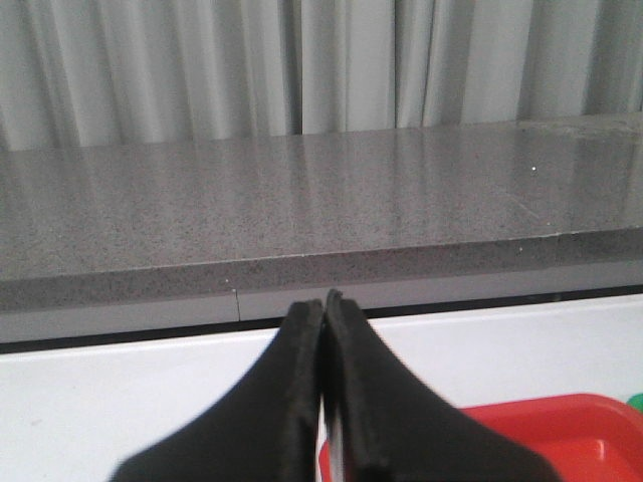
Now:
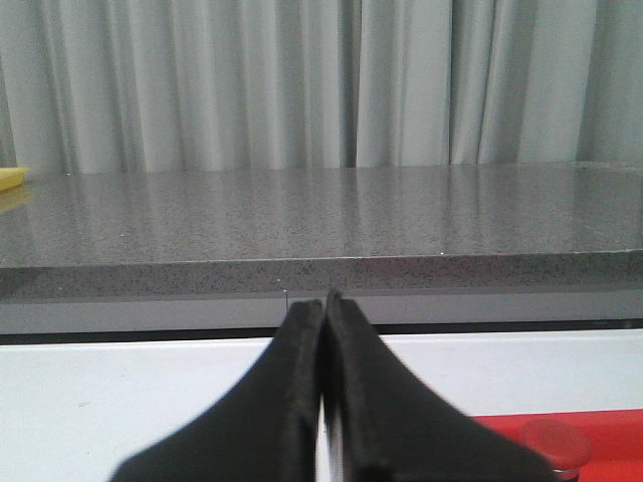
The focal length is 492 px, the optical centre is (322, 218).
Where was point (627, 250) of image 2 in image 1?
[557, 234]
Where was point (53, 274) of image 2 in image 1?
out of view
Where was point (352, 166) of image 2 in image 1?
[298, 133]
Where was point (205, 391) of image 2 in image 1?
[159, 401]
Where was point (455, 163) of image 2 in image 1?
[401, 126]
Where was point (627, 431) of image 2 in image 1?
[551, 421]
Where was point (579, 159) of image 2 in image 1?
[519, 117]
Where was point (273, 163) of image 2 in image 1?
[217, 131]
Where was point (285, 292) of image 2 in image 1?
[235, 291]
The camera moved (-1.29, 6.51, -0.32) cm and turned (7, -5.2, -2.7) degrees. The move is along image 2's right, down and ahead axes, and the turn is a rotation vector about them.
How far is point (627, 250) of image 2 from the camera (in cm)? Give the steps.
Match in image 1: (557, 234)
Lens distortion: small
Without the rotation = (557, 234) rotated by (-7, 5.2, 2.7) degrees = (616, 310)
Disparity in y = 310 - 250 = 60 px
Pixels from centre = 310 - 218 = 92 px
Depth = (focal length * move down - pixels from centre * move ahead) / disparity = (492 * 6.51 - 92 * (-0.32)) / 60 = (3202.92 - (-29.44)) / 60 = 3232.36 / 60 = 53.9 cm
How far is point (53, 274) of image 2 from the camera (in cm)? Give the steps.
Match in image 1: out of view, so can't triangulate
Depth: about 55.1 cm
